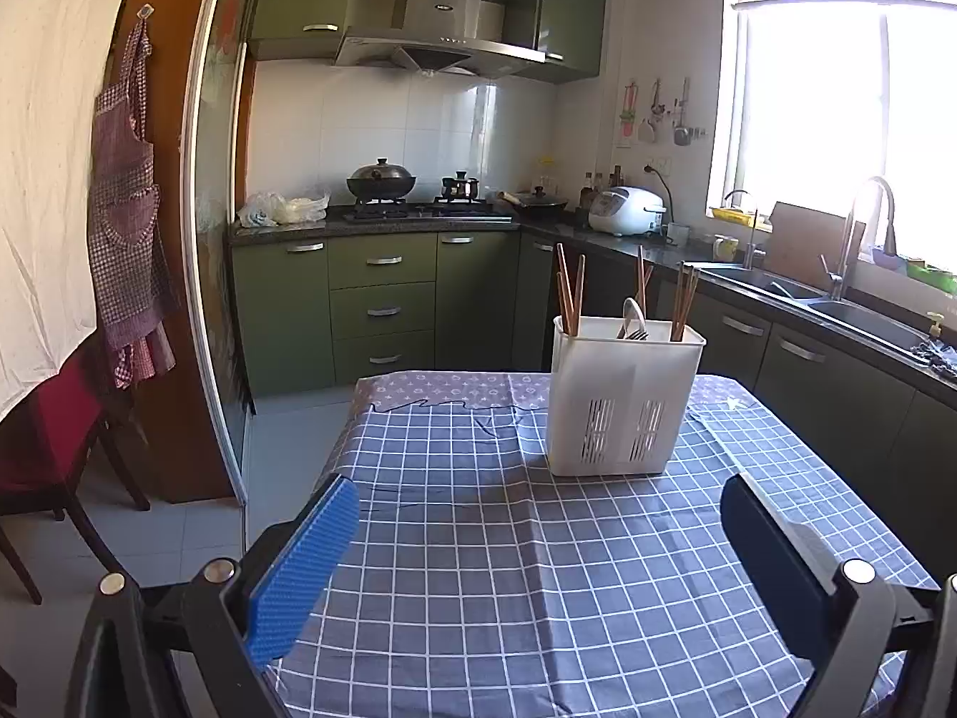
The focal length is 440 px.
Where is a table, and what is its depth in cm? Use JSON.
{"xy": [471, 603], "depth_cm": 29.4}
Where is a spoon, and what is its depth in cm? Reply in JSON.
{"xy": [632, 317], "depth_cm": 43.5}
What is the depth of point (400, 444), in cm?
47.9
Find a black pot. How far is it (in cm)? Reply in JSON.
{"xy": [382, 178], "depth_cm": 171.0}
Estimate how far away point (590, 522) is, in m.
0.390
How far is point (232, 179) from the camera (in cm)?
140.6
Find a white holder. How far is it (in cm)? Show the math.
Location: (625, 396)
Edge pixels: (549, 394), (687, 403)
Span in pixels = sqrt((687 - 549)**2 + (403 - 394)**2) = 138 px
Actual span ~ 14.1 cm
Depth = focal length * actual span / span in pixels = 440 * 14.1 / 138 = 45.0 cm
